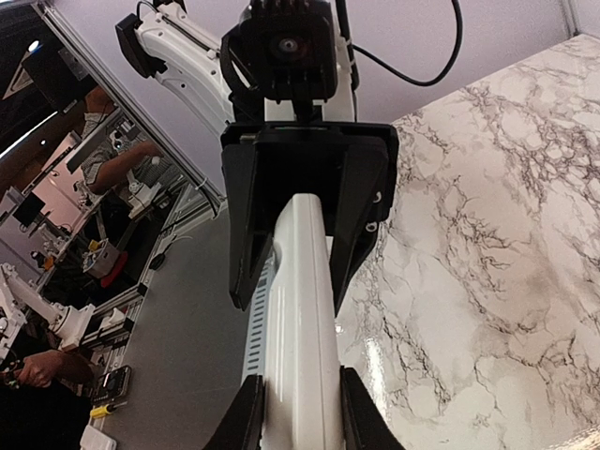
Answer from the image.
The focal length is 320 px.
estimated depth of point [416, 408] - 0.250 m.
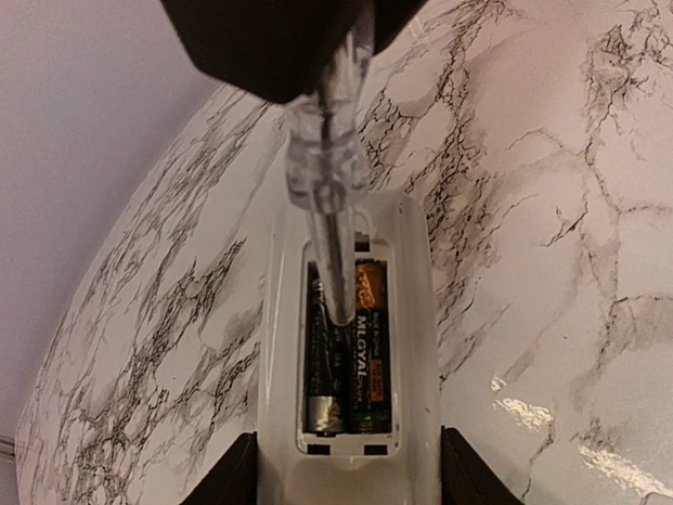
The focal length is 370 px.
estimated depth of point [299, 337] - 0.091 m.
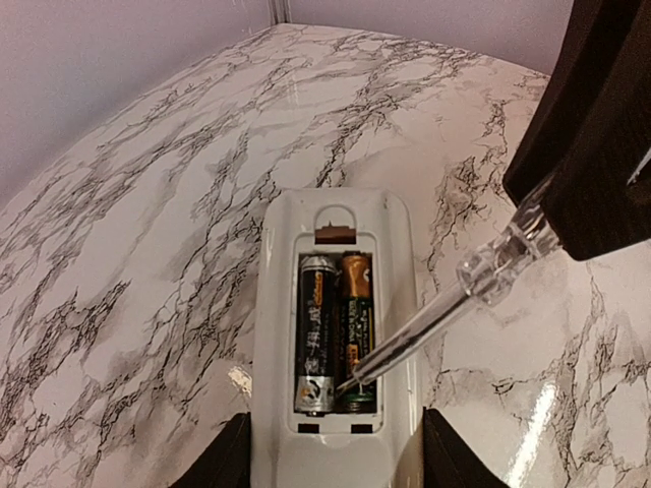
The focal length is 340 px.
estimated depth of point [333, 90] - 0.379 m.
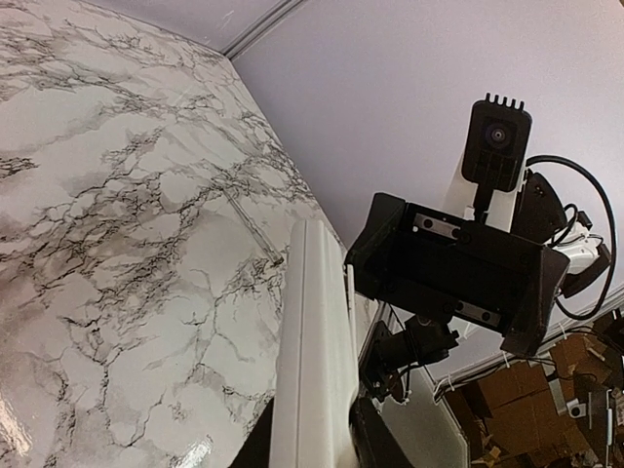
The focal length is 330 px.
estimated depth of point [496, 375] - 1.865 m.
